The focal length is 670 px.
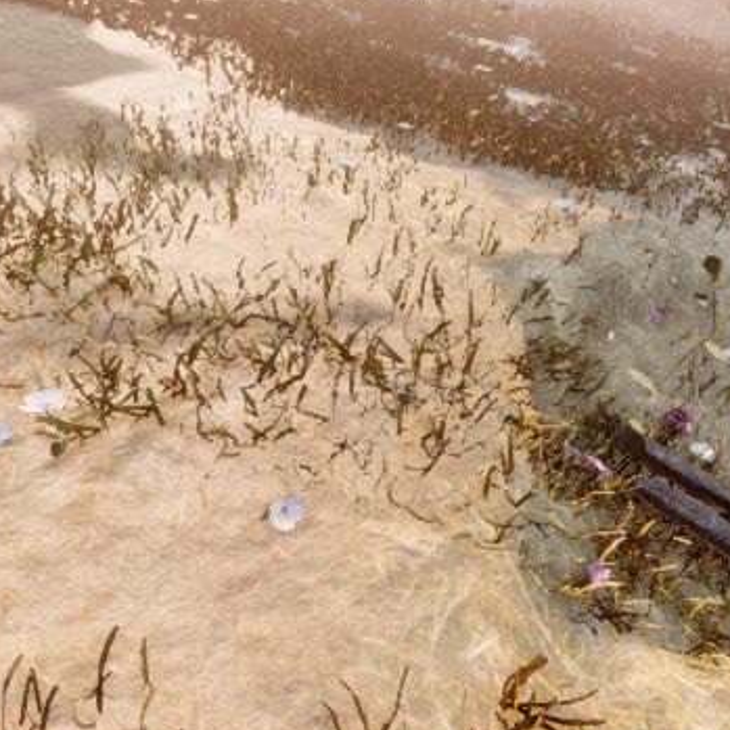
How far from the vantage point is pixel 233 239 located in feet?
19.7

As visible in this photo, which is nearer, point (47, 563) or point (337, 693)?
point (337, 693)

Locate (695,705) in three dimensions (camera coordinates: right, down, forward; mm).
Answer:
(1922, 1979, 3632)

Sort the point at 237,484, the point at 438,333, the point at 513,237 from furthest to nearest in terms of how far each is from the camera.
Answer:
the point at 513,237
the point at 438,333
the point at 237,484

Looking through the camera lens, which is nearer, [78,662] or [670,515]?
[78,662]

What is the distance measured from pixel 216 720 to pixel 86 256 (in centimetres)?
352

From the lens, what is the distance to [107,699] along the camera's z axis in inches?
127

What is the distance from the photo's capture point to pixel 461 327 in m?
5.24

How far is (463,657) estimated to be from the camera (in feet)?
11.3

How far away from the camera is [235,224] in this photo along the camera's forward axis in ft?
20.6

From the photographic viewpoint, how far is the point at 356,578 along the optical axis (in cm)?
379

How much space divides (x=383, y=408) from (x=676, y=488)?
2.50 m

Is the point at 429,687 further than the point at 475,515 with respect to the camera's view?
No

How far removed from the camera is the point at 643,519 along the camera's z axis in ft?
15.2

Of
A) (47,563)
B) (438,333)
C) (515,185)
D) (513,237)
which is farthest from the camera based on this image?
(515,185)

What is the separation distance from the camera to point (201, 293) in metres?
5.27

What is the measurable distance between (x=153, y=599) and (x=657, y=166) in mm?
9681

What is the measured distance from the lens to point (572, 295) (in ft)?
20.1

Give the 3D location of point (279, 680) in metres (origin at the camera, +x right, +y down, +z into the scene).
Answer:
(-0.37, 1.47, 3.26)

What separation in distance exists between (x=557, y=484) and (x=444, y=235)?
120 inches

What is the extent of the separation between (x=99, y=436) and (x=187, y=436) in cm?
55

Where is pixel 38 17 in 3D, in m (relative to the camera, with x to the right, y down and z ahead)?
(-4.65, -5.12, 10.76)

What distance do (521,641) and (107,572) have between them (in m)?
2.25
